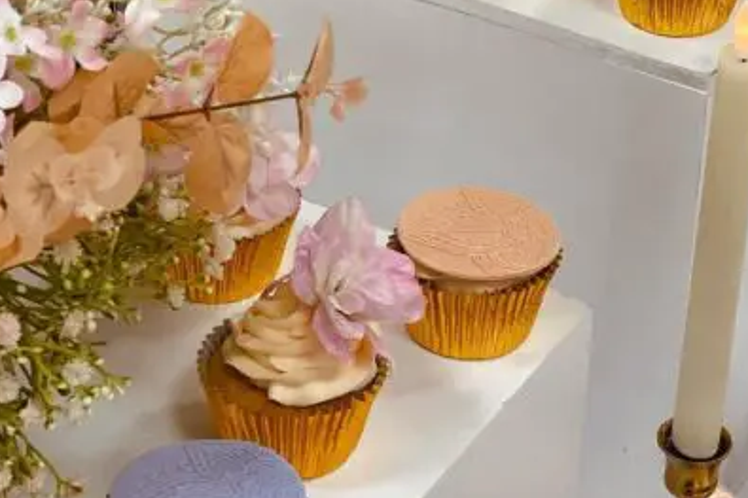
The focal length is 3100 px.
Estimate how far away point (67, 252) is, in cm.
99.4
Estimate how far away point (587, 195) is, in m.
1.33
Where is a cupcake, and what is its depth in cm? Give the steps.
Position in the image: (311, 345)
Endpoints: (260, 442), (374, 230)
Size in the image = √((374 − 260)² + (442 − 230)²) = 241 px
Real size ≈ 8.4 cm
Distance from the camera = focal length × real size ÷ size in the image = 3100 × 8.4 ÷ 241 = 108.0 cm
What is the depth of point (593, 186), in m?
1.32
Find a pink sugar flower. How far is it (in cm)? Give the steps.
Position in the image: (353, 281)
Endpoints: (328, 213), (377, 349)
Size in the image = √((377 − 328)² + (349 − 213)²) = 145 px
Real size ≈ 5.0 cm
Distance from the camera = focal length × real size ÷ size in the image = 3100 × 5.0 ÷ 145 = 106.9 cm
